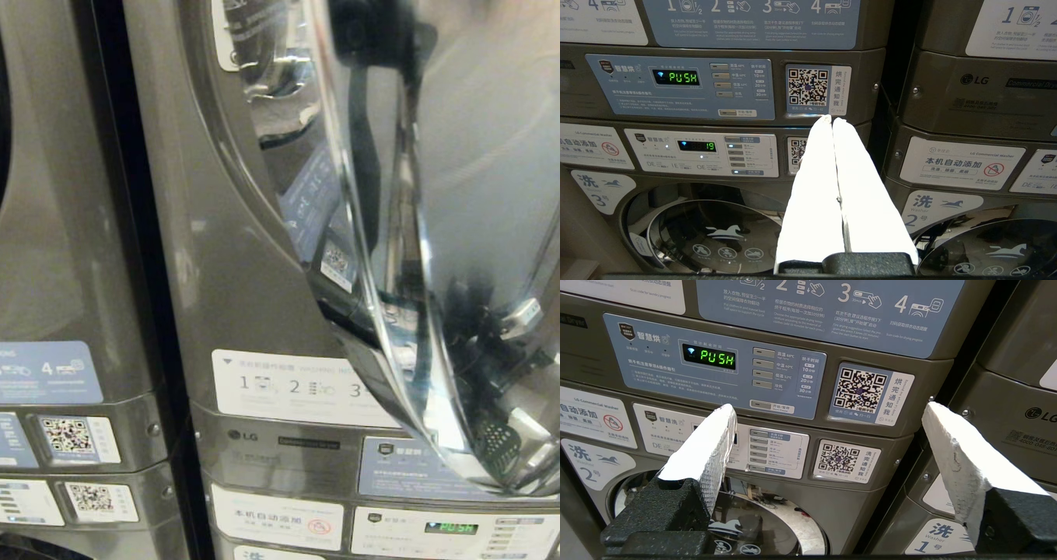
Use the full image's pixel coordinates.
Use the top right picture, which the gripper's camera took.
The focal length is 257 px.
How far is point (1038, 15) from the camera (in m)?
0.32
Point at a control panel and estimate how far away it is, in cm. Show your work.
Location: (680, 88)
Opposite edges: (600, 84), (772, 90)
Span in pixels = √((772 - 600)² + (90 - 84)²) = 172 px
Real span ≈ 28.0 cm
Distance from the camera = focal length × real span / span in pixels = 257 × 28.0 / 172 = 41.8 cm
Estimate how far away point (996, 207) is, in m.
0.53
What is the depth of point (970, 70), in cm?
36.6
